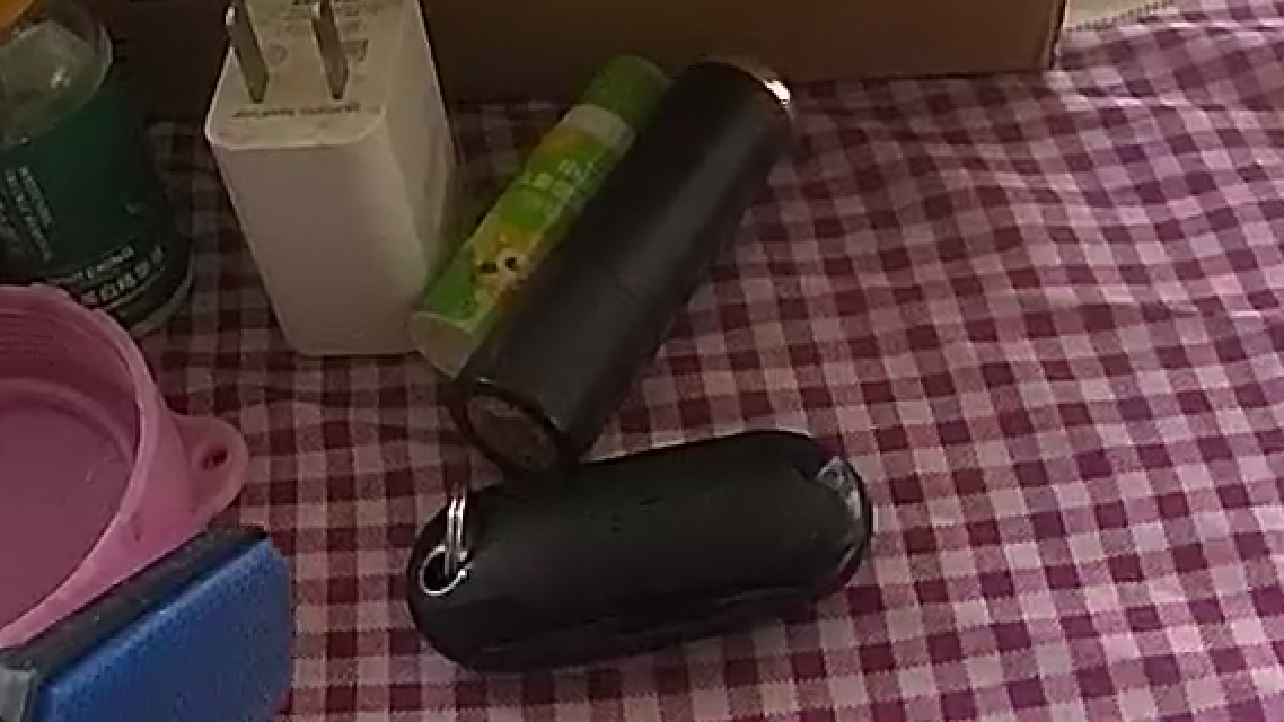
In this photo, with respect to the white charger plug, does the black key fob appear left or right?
Right.

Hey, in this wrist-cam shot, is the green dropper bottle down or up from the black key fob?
Up.

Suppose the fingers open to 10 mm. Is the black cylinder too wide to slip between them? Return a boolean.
True

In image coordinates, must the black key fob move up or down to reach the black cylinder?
Up.

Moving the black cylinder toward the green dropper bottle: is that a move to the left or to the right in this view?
Left.

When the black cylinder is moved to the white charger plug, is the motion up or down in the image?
Up.

